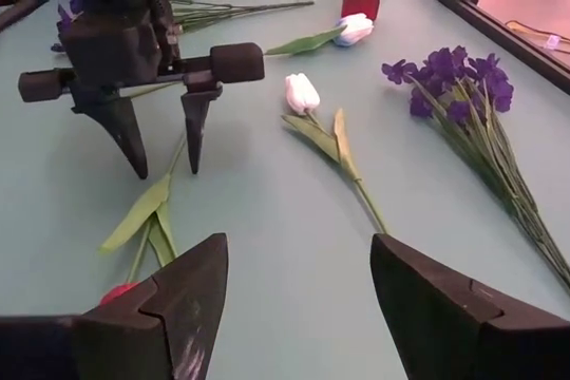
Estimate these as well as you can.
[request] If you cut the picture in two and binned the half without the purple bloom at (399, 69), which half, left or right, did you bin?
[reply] Left.
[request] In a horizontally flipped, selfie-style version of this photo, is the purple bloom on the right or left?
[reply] Left.
